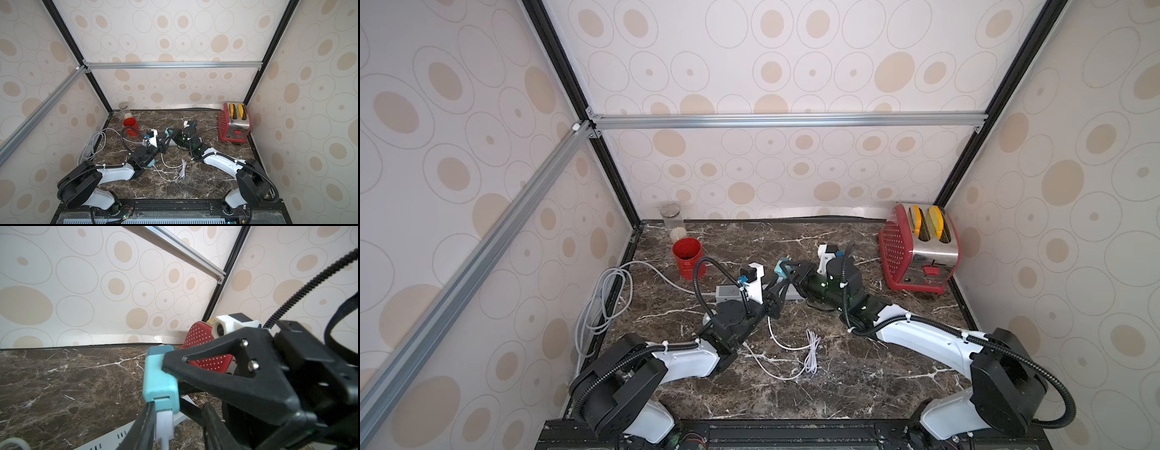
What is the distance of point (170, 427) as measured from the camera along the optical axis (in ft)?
0.30

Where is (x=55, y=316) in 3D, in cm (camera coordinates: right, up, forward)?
(-39.4, 6.5, 40.4)

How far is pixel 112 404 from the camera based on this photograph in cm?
30.8

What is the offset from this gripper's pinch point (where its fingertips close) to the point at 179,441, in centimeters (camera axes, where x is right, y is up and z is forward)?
(0.3, -17.6, 19.7)

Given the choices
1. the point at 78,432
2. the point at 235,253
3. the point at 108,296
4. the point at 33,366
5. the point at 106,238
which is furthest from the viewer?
the point at 235,253

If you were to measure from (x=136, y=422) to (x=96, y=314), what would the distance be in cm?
51.2

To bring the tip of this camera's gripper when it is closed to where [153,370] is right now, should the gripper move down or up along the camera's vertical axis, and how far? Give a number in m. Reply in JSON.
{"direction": "up", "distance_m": 0.026}

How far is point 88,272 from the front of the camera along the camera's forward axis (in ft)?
1.32

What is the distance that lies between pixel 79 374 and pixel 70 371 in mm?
25

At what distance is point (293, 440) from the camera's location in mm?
73

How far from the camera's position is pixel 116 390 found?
1.132 ft

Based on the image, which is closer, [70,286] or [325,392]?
[325,392]

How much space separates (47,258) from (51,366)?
275 millimetres

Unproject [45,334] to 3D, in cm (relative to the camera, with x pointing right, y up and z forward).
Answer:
(-42.7, 1.1, 40.3)

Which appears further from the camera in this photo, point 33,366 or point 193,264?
point 193,264

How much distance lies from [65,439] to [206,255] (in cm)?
75.6

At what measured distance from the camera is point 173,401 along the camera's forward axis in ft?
0.30

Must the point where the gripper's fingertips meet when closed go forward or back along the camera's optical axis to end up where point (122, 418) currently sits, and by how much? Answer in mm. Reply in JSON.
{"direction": "forward", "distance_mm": 194}

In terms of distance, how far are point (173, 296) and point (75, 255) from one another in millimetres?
387

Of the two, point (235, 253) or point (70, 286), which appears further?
point (235, 253)

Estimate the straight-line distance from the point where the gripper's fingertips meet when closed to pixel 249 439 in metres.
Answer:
0.06

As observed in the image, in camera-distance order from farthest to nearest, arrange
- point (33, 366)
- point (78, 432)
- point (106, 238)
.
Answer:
point (106, 238), point (33, 366), point (78, 432)

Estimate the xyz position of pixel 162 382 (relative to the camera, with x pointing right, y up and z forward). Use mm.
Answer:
(-11, -30, 91)

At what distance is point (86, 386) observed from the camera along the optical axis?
32.3 centimetres

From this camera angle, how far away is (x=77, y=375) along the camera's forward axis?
0.34m

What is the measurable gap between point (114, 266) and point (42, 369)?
1.149 feet

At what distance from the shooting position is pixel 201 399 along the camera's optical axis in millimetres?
431
